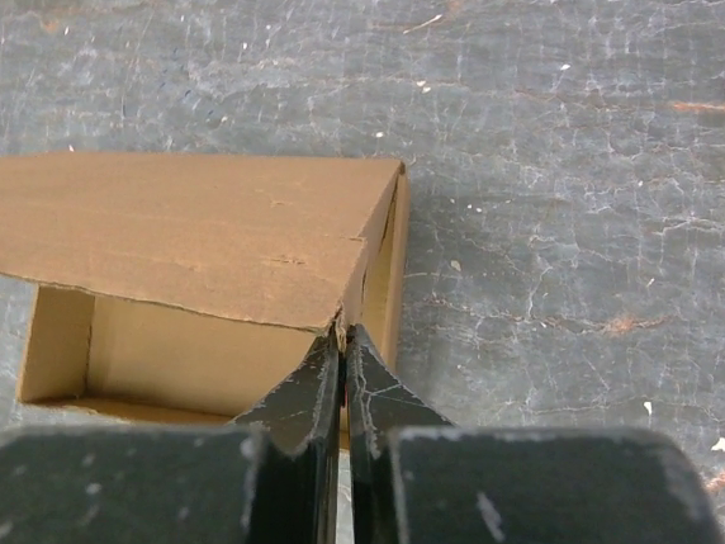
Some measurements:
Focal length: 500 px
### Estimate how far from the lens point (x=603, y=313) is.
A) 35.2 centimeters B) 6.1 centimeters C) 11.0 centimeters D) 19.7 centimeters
A

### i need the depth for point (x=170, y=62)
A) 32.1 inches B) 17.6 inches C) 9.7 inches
B

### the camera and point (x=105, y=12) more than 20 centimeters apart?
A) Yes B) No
A

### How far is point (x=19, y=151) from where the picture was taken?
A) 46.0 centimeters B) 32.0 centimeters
A

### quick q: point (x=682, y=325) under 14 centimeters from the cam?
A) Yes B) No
B

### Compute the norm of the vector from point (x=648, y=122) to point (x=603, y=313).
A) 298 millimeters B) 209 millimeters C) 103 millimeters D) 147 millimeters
D

